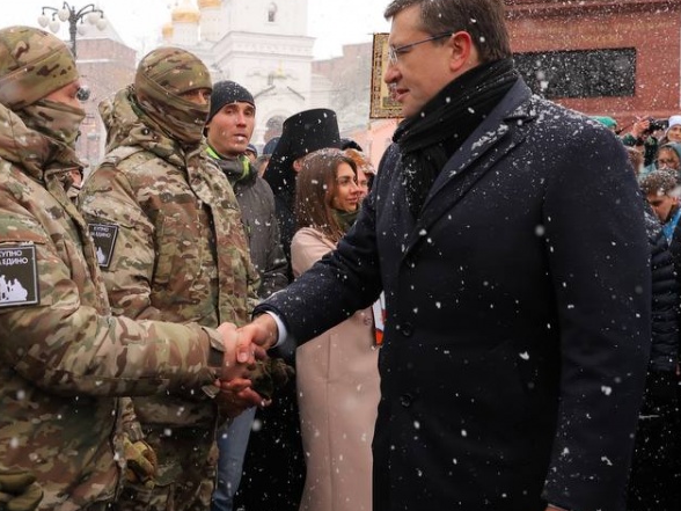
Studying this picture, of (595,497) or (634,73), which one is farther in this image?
(634,73)

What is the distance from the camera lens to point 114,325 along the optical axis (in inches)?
94.3

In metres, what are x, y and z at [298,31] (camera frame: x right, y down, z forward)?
(-3.62, -18.90, 74.56)

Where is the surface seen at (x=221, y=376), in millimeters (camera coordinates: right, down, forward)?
(-357, 360, 2650)

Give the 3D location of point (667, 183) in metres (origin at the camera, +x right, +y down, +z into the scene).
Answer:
(2.08, -0.47, 5.98)

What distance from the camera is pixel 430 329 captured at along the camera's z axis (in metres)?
2.34

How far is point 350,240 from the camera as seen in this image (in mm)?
2926

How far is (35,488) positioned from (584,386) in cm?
125

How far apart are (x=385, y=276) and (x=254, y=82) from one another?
71617 mm

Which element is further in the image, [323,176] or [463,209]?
[323,176]

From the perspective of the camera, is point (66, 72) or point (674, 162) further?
point (674, 162)

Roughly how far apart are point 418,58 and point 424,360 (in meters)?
0.82

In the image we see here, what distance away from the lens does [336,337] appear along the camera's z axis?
4.04m

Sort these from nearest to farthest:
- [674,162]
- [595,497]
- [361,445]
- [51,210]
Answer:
[595,497]
[51,210]
[361,445]
[674,162]

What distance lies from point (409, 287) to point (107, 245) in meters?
1.37

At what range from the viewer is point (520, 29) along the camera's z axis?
1153 cm

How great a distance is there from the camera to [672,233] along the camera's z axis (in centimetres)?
568

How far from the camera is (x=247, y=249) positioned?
12.1 feet

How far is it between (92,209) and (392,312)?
1.42m

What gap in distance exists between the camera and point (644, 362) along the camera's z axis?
2214 millimetres

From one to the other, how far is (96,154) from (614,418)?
49.6 meters

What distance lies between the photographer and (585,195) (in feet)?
7.27

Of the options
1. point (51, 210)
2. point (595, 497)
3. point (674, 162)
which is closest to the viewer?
point (595, 497)
